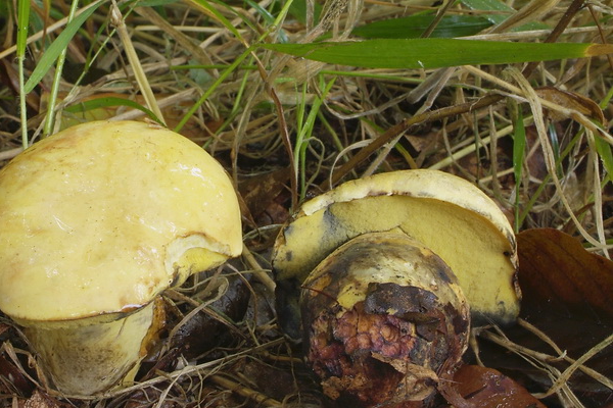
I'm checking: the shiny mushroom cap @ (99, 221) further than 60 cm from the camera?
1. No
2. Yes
1.
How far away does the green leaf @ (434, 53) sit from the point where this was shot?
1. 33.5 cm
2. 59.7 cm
1.
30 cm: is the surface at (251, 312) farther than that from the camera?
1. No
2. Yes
2.
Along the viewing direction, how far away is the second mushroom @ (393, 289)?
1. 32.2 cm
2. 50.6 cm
1.
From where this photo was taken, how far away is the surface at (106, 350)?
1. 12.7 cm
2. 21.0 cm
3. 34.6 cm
3.
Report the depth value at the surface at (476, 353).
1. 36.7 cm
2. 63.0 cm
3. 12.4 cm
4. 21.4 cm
1.
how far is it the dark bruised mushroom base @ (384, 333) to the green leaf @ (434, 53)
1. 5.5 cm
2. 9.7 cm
2.
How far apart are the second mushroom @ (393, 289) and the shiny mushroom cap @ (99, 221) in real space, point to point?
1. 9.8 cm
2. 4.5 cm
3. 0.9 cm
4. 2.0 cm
1.
